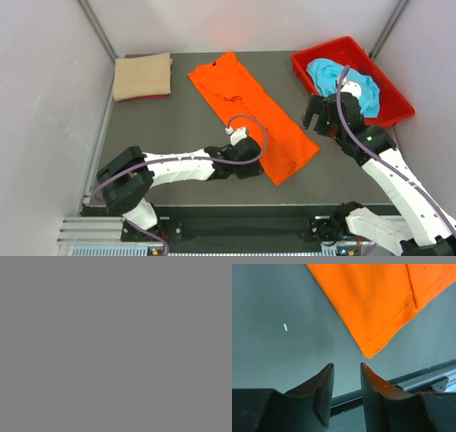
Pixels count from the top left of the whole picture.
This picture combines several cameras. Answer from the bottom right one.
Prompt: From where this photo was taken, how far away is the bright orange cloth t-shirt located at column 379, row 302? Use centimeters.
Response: 18.0 cm

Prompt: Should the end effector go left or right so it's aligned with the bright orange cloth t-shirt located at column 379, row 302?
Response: Right

